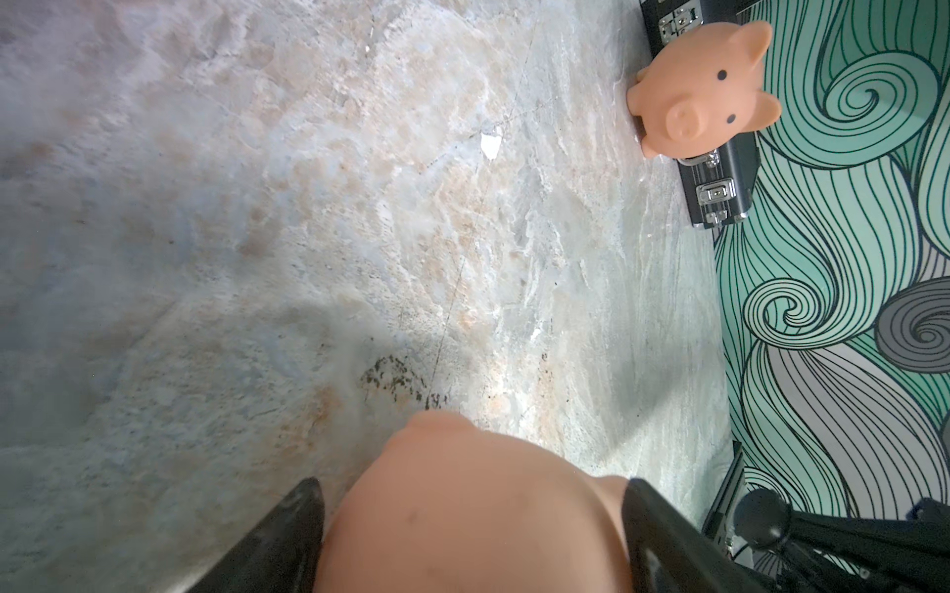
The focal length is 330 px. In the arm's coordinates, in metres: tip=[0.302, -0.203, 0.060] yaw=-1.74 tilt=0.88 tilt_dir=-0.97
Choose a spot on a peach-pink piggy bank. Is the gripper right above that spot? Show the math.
Peach-pink piggy bank: pixel (697, 97)
Going straight down, the gripper lands at: (381, 445)
Offset right in the image ≈ 0.277 m
Offset up in the image ≈ 0.243 m
Image right, in the arm's axes = (cos(yaw), sin(yaw)) = (cos(-1.74), sin(-1.74)) = (-0.168, -0.986)
Image up, in the arm's axes = (-sin(yaw), cos(yaw)) = (0.986, -0.168)
Move = offset right × image right + offset up × image up = 0.277 × (-0.168, -0.986) + 0.243 × (0.986, -0.168) = (0.193, -0.314) m
Goal = tip + move = (0.302, -0.203) + (0.193, -0.314) = (0.495, -0.517) m
Distance to move = √(0.193² + (-0.314)²) = 0.369 m
Lined up (within 0.02 m)? 0.369 ≥ 0.02, so no
